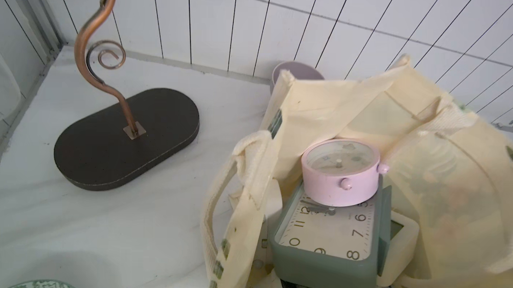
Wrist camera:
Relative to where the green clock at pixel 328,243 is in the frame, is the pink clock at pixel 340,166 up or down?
up
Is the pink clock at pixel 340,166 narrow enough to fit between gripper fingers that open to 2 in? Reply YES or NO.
NO.
